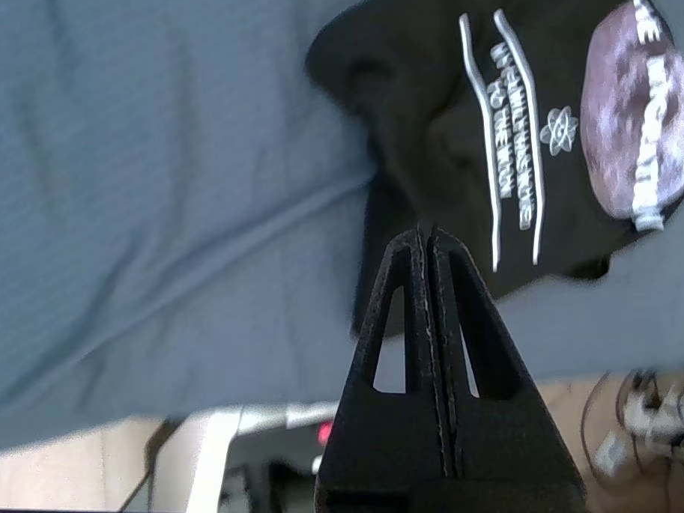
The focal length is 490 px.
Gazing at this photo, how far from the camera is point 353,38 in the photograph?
0.185m

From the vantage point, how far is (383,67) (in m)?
0.186

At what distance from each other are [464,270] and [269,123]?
20.9 centimetres

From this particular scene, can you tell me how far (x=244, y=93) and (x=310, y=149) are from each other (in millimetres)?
48

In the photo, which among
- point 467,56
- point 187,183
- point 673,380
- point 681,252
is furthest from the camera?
point 673,380

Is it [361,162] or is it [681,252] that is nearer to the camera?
[361,162]

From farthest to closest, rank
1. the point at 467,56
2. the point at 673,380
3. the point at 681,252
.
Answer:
the point at 673,380 → the point at 681,252 → the point at 467,56

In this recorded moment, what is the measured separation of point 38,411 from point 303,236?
6.68 inches

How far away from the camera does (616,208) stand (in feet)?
0.780

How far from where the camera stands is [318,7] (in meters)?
0.298

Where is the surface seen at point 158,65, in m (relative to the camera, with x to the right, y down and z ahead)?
(-0.095, -0.100, 0.263)

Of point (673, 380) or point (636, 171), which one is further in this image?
point (673, 380)

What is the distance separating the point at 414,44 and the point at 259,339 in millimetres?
197

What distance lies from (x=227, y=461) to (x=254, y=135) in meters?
0.532

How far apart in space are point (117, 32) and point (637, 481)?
1460 mm

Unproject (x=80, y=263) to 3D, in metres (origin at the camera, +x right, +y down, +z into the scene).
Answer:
(-0.133, 0.004, 0.260)

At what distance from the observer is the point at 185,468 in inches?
25.01

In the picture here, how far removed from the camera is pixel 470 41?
0.195 meters

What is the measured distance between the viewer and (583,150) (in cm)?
21.5

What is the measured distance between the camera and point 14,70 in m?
0.239

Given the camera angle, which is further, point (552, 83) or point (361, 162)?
point (361, 162)

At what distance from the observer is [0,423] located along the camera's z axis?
26.0 centimetres

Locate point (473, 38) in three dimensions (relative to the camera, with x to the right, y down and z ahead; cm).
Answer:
(5.4, -8.9, 19.6)
